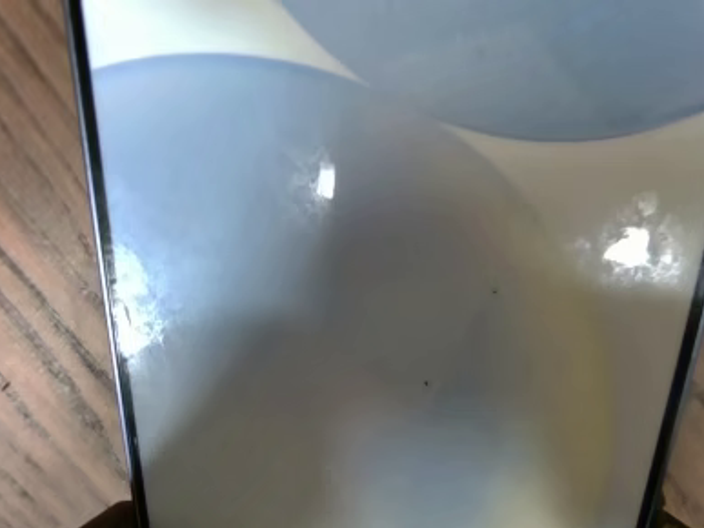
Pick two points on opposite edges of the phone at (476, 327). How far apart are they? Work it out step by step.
Real size ≈ 7.3 cm
Edge pixels: (110, 327), (699, 327)
Apparent size = 699 − 110 = 589 px
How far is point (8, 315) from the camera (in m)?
0.09
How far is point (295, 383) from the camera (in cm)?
7.6
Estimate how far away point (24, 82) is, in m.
0.07
